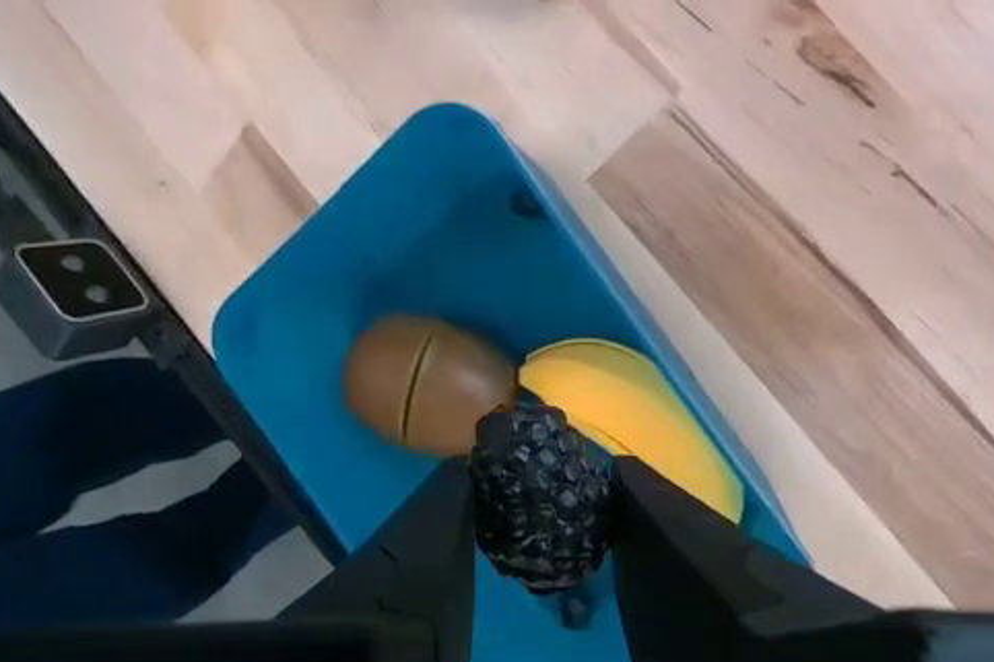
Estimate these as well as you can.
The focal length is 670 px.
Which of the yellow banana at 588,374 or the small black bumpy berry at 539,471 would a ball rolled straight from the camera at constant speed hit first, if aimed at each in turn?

the small black bumpy berry

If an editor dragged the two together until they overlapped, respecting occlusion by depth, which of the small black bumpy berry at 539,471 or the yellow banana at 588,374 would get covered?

the yellow banana

